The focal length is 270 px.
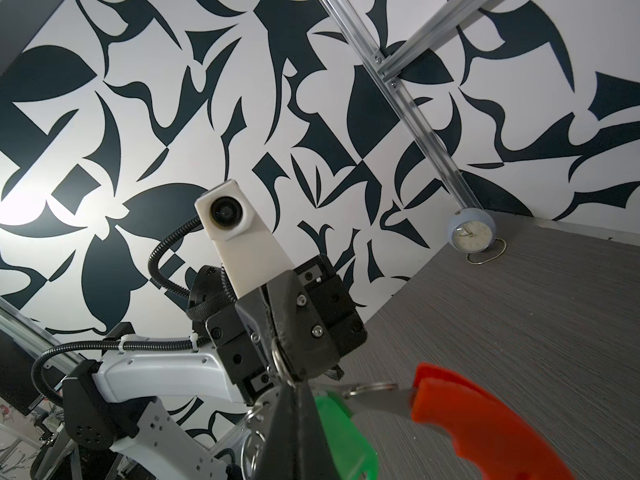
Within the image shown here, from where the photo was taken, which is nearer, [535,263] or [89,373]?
[89,373]

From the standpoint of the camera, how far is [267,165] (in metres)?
0.649

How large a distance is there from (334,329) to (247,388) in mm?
73

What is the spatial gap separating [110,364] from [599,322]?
0.630 meters

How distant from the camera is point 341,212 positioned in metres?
0.715

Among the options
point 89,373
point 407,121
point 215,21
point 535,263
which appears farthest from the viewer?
point 407,121

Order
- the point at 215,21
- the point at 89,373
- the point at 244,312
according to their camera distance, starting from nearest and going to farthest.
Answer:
the point at 244,312
the point at 89,373
the point at 215,21

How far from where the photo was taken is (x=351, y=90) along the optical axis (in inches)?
25.80

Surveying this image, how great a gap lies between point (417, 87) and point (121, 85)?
644 millimetres

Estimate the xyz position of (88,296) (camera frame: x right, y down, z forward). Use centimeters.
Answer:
(-57.9, 13.1, 62.0)

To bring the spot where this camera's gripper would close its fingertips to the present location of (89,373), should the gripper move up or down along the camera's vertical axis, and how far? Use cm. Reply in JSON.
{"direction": "down", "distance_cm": 9.6}

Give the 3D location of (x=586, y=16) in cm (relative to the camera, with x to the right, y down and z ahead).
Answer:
(29.3, -23.2, 32.9)

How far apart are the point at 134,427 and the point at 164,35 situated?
0.679m

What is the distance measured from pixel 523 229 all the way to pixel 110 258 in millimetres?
923

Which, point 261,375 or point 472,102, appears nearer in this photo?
point 261,375

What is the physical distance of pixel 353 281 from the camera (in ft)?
2.515

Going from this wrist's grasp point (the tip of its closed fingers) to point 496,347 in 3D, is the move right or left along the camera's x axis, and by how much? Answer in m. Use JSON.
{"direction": "right", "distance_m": 0.288}

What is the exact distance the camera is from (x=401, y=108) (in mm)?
669

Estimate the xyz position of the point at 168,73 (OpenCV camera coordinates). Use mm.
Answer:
(-333, -339, 563)

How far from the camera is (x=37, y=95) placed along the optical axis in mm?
516

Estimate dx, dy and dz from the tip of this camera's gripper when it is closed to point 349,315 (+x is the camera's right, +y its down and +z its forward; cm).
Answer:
(2.9, -0.1, 10.2)

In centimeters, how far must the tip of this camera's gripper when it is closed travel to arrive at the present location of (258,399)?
11.0

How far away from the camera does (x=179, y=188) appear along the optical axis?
615 mm

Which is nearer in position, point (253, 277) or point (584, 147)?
point (253, 277)

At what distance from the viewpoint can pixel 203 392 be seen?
0.981 ft

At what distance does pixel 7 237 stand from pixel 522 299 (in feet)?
3.489

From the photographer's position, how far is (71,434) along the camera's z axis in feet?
1.045
